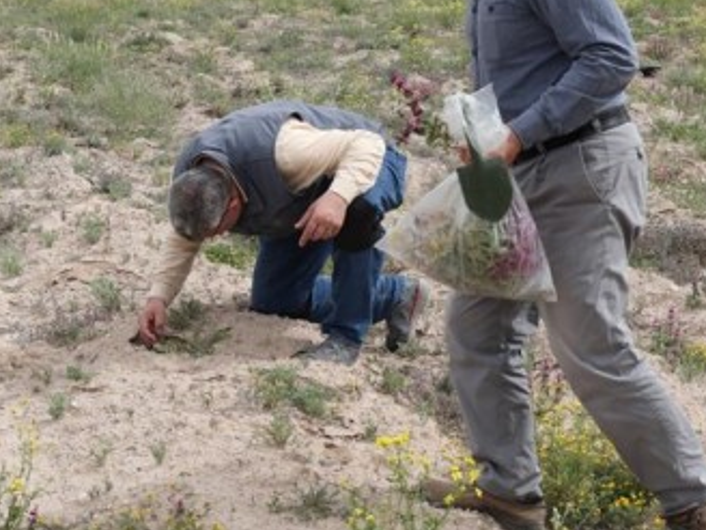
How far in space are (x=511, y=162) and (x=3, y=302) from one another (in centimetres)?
359

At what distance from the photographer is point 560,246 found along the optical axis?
409cm

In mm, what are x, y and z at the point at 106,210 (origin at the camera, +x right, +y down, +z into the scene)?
(-1446, -322, 7974)

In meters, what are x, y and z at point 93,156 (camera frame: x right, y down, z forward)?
(-1.73, -0.73, 9.07)

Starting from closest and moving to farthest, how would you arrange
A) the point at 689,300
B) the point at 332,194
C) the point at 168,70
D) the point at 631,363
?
the point at 631,363, the point at 332,194, the point at 689,300, the point at 168,70

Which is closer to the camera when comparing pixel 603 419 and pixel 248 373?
pixel 603 419

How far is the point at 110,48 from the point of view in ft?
40.2

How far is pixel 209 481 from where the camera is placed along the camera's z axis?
487cm

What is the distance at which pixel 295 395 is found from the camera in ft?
18.0

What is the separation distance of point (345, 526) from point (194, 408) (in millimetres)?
1098

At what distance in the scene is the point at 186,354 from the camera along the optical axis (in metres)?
6.01

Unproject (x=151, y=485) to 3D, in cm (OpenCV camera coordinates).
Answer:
(-71, 78, 484)

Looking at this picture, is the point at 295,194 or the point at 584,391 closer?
the point at 584,391

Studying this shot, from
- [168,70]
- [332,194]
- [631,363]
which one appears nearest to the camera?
[631,363]

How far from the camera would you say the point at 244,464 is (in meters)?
4.99

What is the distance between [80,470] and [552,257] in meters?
1.96

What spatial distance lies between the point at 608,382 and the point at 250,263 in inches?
140

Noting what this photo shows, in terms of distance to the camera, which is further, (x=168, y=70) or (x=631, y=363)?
(x=168, y=70)

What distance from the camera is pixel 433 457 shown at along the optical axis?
523 centimetres

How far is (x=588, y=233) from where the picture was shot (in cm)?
406

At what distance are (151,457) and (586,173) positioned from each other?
202 cm

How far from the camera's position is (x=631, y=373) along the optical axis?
4063 mm

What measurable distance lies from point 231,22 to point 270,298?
319 inches
